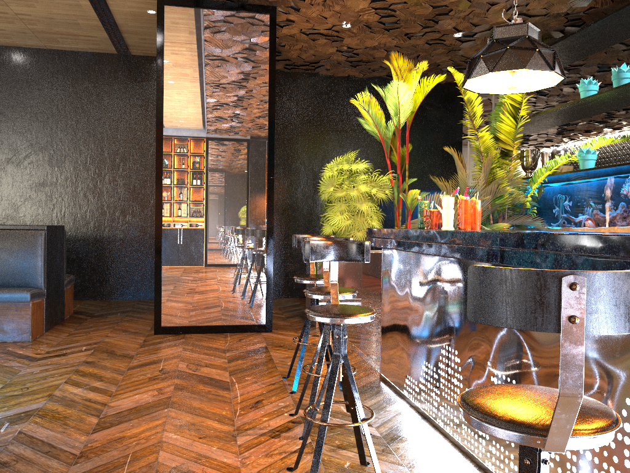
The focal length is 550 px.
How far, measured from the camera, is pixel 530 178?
23.4 ft

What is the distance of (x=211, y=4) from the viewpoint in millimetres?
5795

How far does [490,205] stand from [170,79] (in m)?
4.18

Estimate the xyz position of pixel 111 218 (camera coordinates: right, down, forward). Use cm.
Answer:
(-310, -28, 828)

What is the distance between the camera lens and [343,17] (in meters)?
6.40

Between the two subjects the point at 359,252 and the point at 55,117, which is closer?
the point at 359,252

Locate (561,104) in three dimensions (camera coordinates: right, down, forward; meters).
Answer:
(4.86, -2.60, 10.76)

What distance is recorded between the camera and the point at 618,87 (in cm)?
561

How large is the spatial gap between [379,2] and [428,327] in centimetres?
407

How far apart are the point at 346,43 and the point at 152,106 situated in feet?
10.4

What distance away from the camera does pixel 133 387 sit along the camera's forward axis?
3.92 metres

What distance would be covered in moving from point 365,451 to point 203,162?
383 cm

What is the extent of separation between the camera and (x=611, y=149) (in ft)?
45.6

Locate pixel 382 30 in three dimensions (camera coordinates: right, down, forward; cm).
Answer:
(85, -256, 680)

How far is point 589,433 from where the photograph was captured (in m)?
1.02

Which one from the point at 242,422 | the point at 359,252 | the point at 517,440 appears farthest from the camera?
the point at 242,422

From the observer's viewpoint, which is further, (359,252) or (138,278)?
(138,278)

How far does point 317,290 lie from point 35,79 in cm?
692

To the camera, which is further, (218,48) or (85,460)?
(218,48)

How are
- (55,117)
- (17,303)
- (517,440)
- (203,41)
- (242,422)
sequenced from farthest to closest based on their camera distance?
(55,117)
(203,41)
(17,303)
(242,422)
(517,440)

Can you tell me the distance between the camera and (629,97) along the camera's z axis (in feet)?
19.7

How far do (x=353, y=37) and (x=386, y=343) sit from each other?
457 cm

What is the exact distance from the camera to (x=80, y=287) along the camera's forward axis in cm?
822
